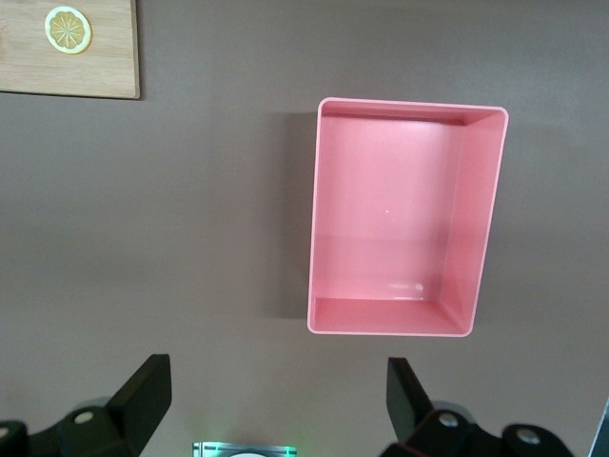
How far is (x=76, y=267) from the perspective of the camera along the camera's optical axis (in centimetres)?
59.8

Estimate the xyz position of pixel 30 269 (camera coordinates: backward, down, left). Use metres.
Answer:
(-0.597, 0.065, 0.452)

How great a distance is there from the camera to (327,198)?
22.91 inches

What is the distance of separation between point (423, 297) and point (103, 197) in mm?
547

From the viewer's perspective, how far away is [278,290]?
618 millimetres

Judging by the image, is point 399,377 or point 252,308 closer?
point 399,377

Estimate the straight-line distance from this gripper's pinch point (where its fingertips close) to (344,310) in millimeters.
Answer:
429

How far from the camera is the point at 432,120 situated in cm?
55.8

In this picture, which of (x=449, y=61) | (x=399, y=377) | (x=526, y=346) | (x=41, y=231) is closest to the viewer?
(x=399, y=377)

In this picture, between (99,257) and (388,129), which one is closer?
(388,129)

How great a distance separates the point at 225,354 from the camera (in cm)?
64.5

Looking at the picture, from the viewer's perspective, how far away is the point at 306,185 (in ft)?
1.893

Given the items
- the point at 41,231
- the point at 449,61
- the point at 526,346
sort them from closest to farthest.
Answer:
the point at 449,61 → the point at 41,231 → the point at 526,346

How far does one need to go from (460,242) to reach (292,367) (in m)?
0.357

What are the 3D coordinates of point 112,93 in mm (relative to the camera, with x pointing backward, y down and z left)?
(-524, -196, 279)

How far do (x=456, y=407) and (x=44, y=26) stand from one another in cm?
90.2

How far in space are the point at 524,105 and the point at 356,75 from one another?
0.858 feet

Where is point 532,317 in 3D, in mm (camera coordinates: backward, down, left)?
(-642, 154, -397)

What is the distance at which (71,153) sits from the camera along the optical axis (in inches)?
21.83

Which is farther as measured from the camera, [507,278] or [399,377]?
[507,278]

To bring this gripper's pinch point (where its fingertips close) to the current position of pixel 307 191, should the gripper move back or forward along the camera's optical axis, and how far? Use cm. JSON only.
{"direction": "forward", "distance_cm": 41.6}

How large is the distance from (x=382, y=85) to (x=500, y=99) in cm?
18.3

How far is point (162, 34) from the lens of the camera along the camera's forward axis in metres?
0.519

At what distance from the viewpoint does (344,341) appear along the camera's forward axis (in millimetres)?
644

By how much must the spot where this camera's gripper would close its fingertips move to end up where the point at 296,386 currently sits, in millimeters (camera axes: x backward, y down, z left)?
(-500, 223, 8)

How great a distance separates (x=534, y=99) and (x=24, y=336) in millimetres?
916

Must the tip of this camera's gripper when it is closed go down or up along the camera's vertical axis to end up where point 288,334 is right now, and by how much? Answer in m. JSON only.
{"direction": "down", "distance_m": 0.122}
